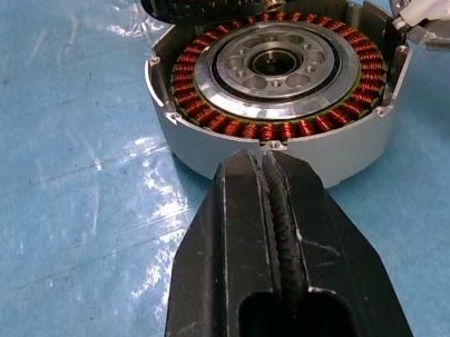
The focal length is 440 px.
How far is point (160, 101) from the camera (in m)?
0.161
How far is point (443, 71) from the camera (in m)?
0.201
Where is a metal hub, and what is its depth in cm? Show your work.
Pixel: (276, 69)
Edge pixels: (195, 70), (359, 70)
Apparent size = 359 - 195 = 164 px
True size ≈ 5.9 cm
Depth = focal length × true size / apparent size = 440 × 5.9 / 164 = 15.8 cm
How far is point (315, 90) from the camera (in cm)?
15.0
